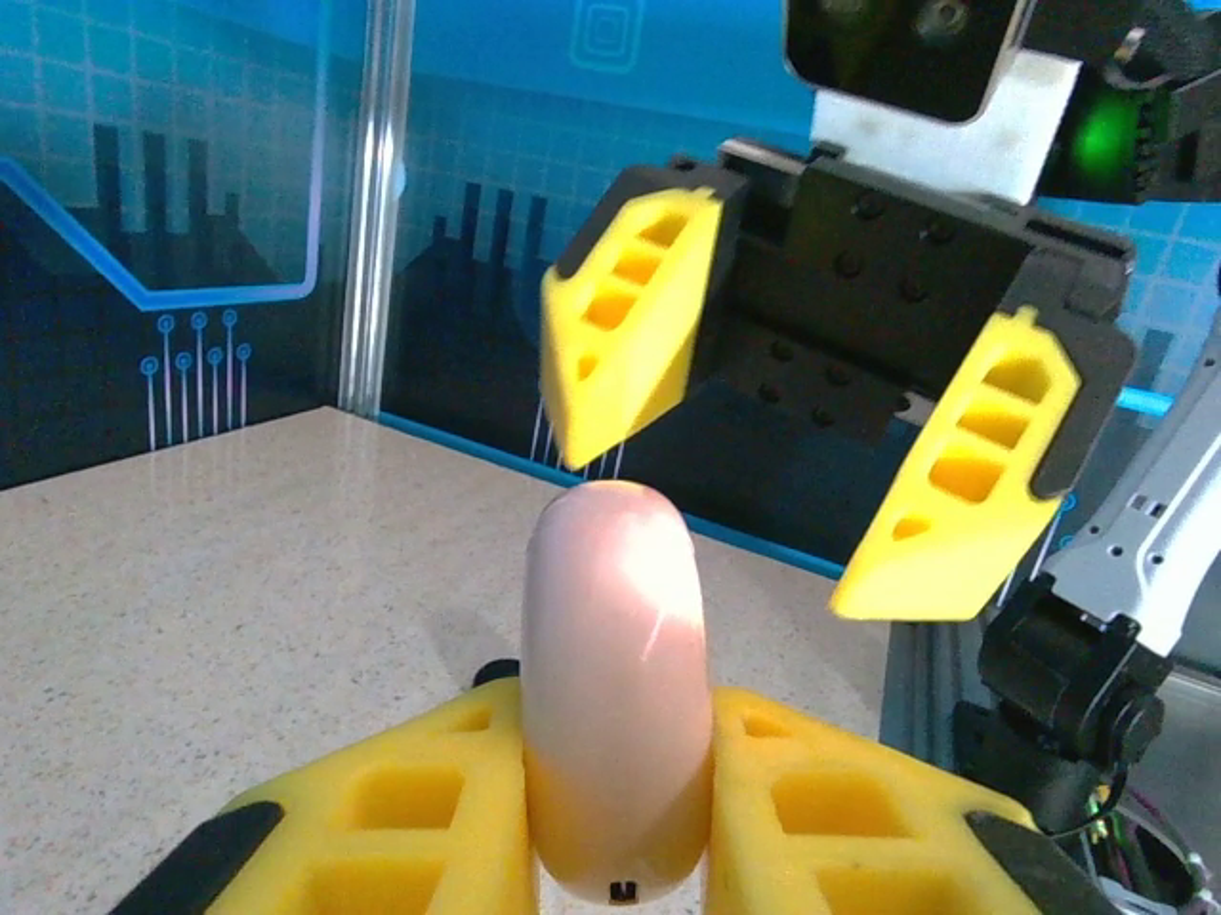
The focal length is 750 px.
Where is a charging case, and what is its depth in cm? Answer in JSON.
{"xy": [615, 670], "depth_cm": 6.8}
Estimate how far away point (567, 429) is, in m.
0.146
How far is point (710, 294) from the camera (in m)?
0.182
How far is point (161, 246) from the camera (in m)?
0.682
